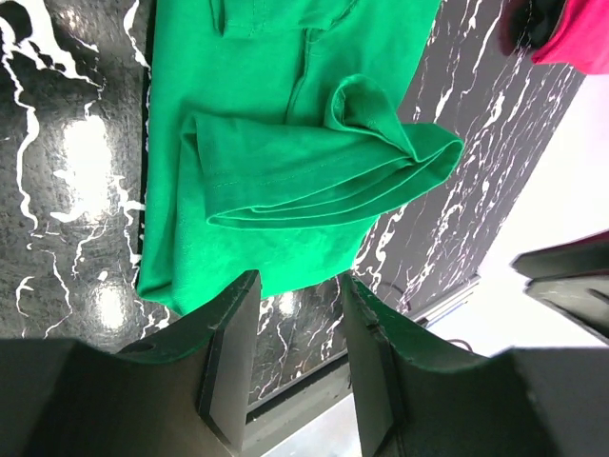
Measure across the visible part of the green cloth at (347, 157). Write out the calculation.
Real span ~ 20.1 cm
Edges: (149, 157), (460, 157)
Apparent span = 460 - 149 = 311 px
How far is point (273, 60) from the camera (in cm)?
20.9
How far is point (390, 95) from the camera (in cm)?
26.7
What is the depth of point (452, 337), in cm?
90.7
